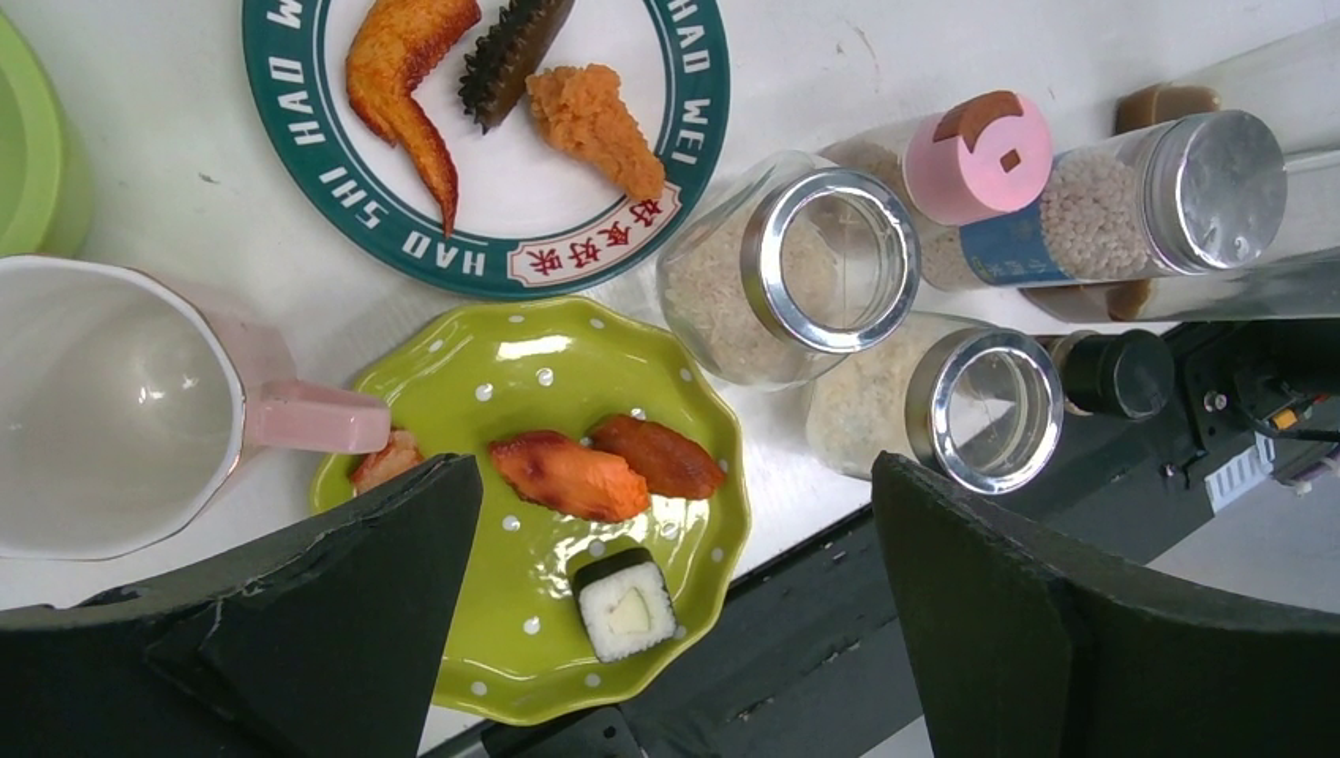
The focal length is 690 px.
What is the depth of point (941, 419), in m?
0.270
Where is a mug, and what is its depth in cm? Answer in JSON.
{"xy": [150, 387], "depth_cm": 27.1}
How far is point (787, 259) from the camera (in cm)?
25.0
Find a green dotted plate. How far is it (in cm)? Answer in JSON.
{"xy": [523, 367], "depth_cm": 31.5}
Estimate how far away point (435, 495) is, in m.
0.125
